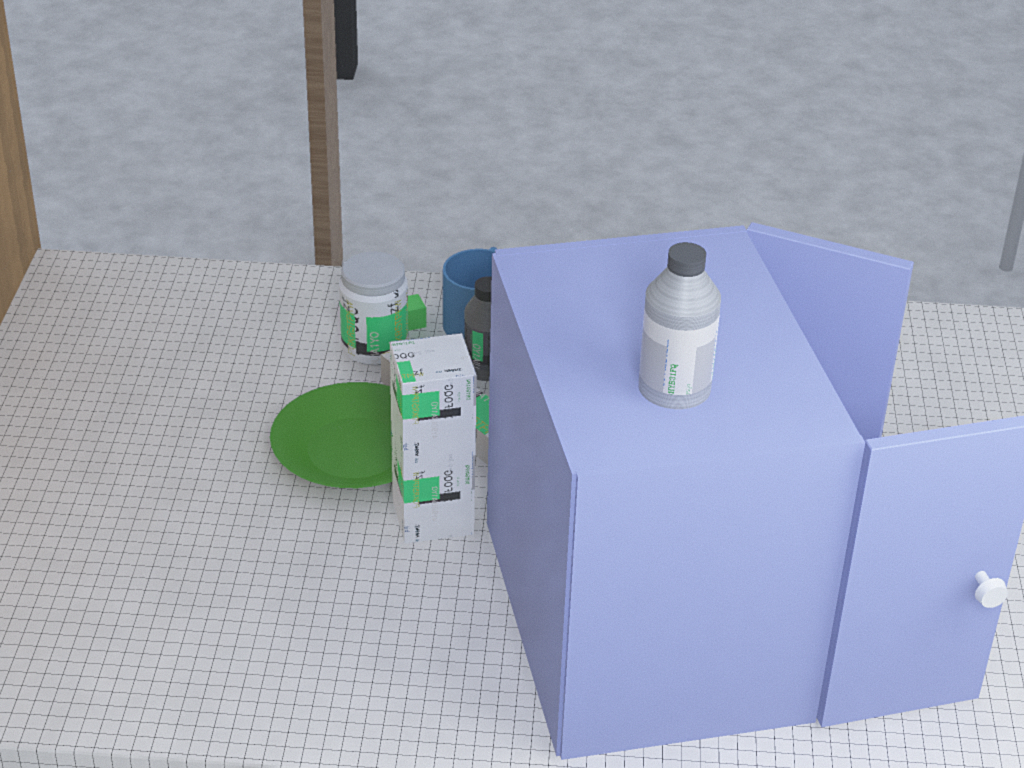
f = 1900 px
Is the distance from the camera to point (550, 262) smaller than the distance from the camera to the plate seen at (337, 435)? Yes or no? Answer: Yes
Compare the depth of the bottle seen at (679, 331) and the jar seen at (372, 305). Which is farther? Answer in a sentence. Answer: Of the bottle seen at (679, 331) and the jar seen at (372, 305), the more remote from the camera is the jar.
How much is the distance from the bottle seen at (679, 331) to the jar seen at (372, 305) (feet)? Answer in a sentence. Answer: The bottle seen at (679, 331) and the jar seen at (372, 305) sit about 2.1 feet from each other.
Roughly how far is the box seen at (433, 437) from the plate seen at (337, 435) in the actual scene (feet)? Reply in plain English. Answer: Straight-line distance, the box seen at (433, 437) to the plate seen at (337, 435): 0.8 feet.
What's the camera's distance to point (668, 45) (feet)? Tell me briefly. Answer: From the lens, point (668, 45) is about 14.9 feet away.
Along the viewing direction, how far away is the box seen at (433, 437) (feet)? Answer in a sentence. Answer: The distance between the lens and the box seen at (433, 437) is 6.0 feet.
Of point (603, 649) and point (871, 136), which sits deeper in the scene? Answer in a sentence. Answer: In terms of distance to the camera, between point (603, 649) and point (871, 136) the larger belongs to point (871, 136).
Give me the range from the camera to point (903, 557). (Unit: feet) Tell me briefly. Answer: Point (903, 557) lies at roughly 5.3 feet from the camera.
